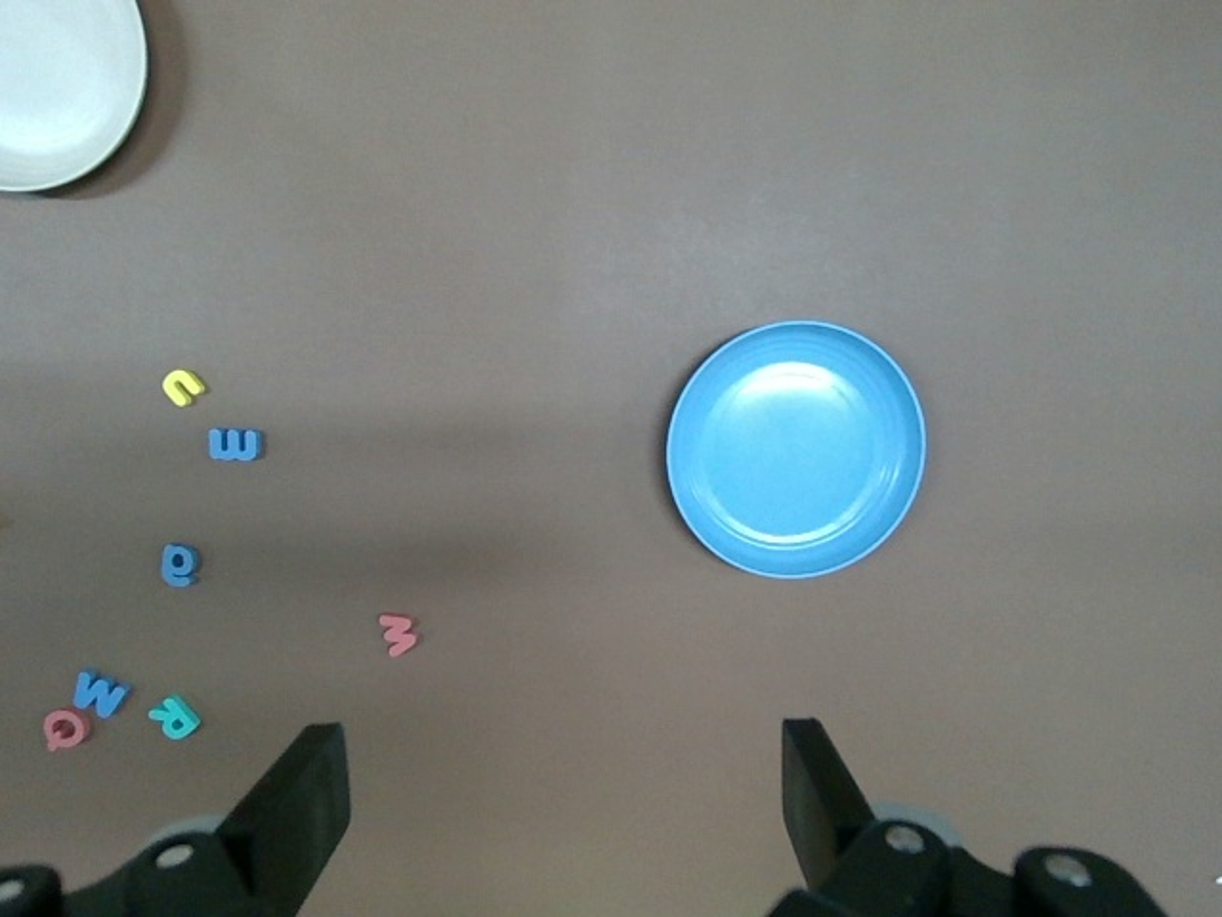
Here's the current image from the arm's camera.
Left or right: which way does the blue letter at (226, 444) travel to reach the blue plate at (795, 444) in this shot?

right

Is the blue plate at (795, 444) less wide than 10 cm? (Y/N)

N

